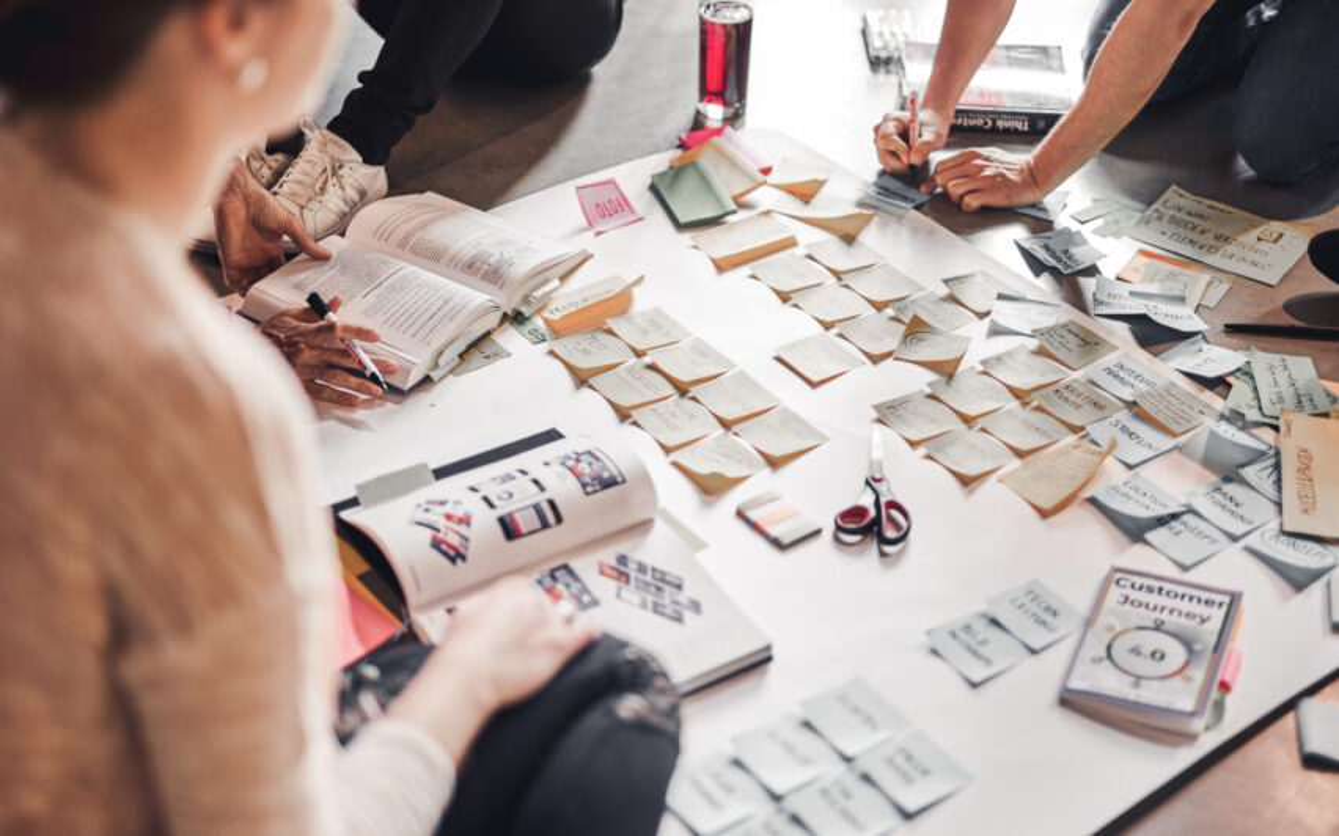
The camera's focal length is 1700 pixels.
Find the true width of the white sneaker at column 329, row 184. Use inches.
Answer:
4.1 inches
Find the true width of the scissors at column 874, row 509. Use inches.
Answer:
2.9 inches
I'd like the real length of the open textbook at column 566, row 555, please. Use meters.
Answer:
0.430 meters
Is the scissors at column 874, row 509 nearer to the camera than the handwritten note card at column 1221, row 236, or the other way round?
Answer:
the scissors
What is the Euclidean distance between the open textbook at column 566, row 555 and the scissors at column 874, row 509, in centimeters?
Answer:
31.8 centimeters
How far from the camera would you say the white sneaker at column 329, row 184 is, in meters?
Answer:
2.184 meters
